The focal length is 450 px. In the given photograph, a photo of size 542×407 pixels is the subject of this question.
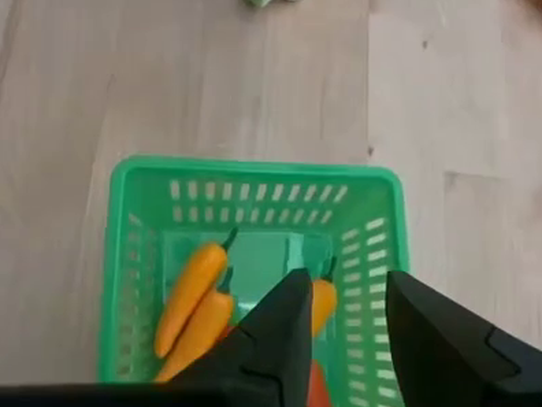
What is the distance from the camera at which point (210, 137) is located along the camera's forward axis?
0.769 feet

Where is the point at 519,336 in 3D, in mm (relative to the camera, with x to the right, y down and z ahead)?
(137, 73, 231)

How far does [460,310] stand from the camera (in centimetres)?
8.1

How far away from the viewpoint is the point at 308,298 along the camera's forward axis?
0.095 m

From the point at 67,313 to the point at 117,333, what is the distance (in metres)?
0.061

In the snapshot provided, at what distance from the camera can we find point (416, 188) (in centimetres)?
24.5

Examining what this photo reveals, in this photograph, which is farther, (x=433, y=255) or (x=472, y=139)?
(x=472, y=139)

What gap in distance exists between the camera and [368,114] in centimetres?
25.3

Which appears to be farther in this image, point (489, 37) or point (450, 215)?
point (489, 37)

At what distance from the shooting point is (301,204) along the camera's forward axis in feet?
0.660

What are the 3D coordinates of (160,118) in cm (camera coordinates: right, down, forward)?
(-5.6, -4.3, 23.3)

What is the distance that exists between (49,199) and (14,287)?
0.041 meters

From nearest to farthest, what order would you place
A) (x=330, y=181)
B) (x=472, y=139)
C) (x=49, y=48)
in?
(x=330, y=181), (x=49, y=48), (x=472, y=139)

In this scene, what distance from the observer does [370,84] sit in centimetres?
25.8

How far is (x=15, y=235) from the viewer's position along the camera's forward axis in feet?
0.681

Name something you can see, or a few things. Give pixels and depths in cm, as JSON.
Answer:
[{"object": "green basket", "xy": [256, 261], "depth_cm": 21.9}]

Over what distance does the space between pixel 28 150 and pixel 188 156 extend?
73 millimetres

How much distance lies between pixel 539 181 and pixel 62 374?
27.6cm
